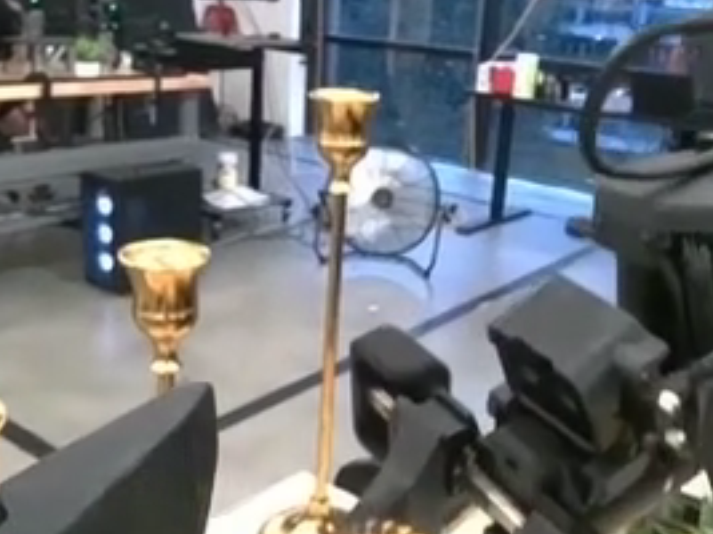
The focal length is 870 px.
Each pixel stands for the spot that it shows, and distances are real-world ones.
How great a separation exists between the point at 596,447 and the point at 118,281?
12.002ft

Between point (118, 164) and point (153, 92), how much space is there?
0.368 metres

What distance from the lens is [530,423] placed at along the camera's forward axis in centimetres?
31.3

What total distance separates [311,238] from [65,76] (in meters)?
1.569

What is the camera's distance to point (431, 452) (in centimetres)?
31.3

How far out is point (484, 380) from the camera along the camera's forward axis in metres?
3.094

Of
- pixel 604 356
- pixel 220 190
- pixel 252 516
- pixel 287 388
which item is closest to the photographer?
pixel 604 356

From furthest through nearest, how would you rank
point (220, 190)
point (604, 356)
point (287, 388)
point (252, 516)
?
point (220, 190), point (287, 388), point (252, 516), point (604, 356)

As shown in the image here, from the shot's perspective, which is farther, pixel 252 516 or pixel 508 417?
pixel 252 516

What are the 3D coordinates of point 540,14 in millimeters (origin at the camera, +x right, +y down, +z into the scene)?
(1057, -1440, 4916)

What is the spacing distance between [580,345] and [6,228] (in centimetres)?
395.2

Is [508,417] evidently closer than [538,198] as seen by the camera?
Yes

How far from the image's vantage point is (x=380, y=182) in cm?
419.0

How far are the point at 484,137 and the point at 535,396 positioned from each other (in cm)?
498.3

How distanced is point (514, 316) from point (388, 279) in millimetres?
3666

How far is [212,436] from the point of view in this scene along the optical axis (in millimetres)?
106

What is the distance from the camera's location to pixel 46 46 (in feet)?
11.987

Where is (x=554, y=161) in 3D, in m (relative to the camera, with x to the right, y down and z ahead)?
(1.157, -0.613, 5.015)

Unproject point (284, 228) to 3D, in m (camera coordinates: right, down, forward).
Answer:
(-0.392, -0.212, 4.807)

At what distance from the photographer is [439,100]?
17.323 ft

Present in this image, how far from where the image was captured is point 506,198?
203.37 inches

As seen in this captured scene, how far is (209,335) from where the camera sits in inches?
132.15

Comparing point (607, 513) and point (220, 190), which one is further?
point (220, 190)
